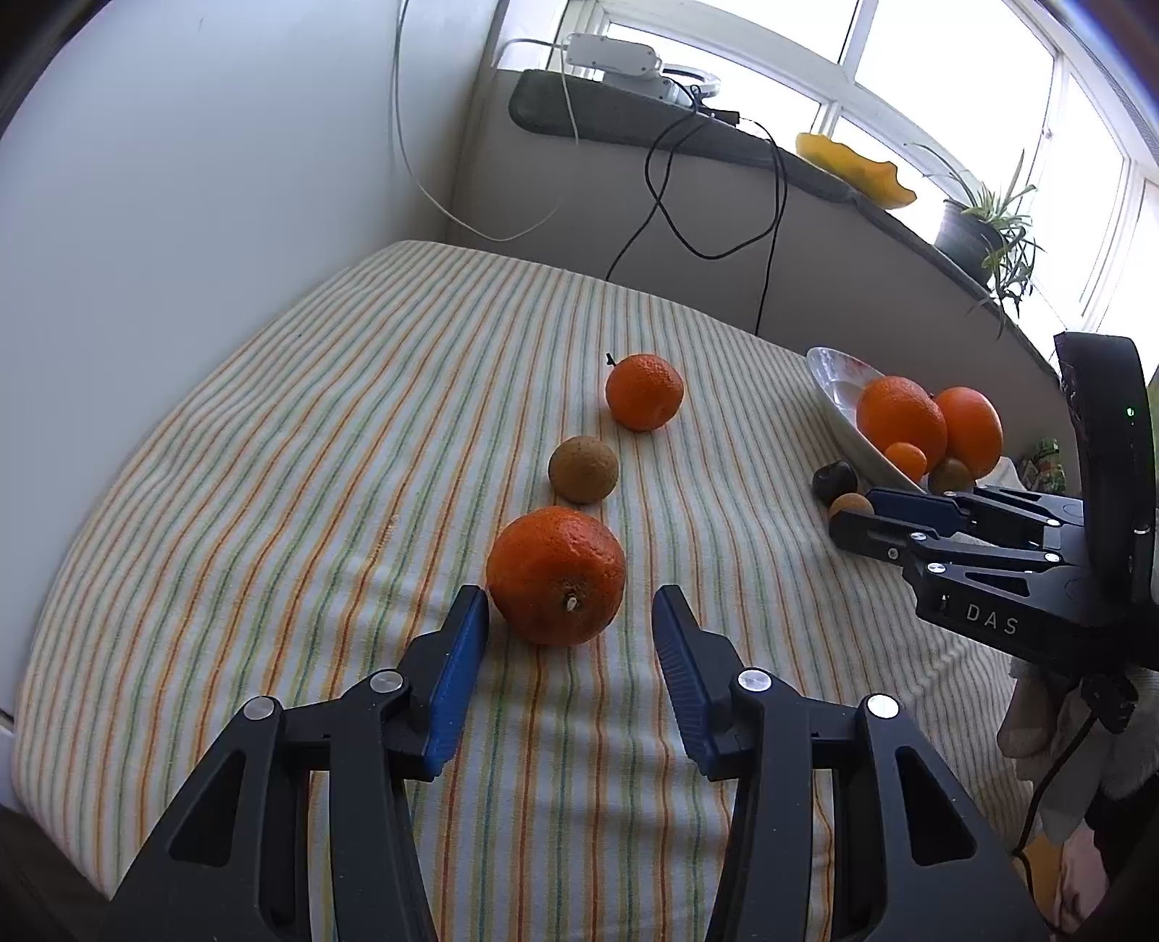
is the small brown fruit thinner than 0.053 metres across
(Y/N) Y
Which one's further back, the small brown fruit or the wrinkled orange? small brown fruit
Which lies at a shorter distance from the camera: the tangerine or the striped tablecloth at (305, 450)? striped tablecloth
